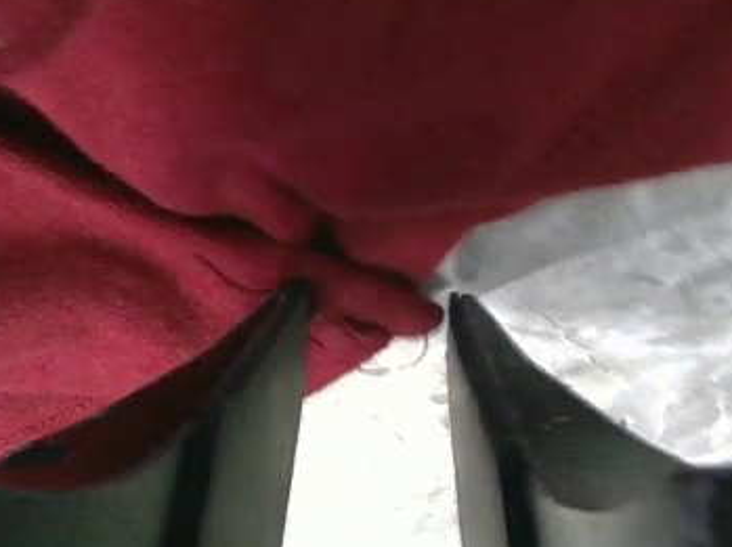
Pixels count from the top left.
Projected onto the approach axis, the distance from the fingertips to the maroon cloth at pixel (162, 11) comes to 0.3 inches.
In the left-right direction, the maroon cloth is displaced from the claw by 1.1 inches to the left.
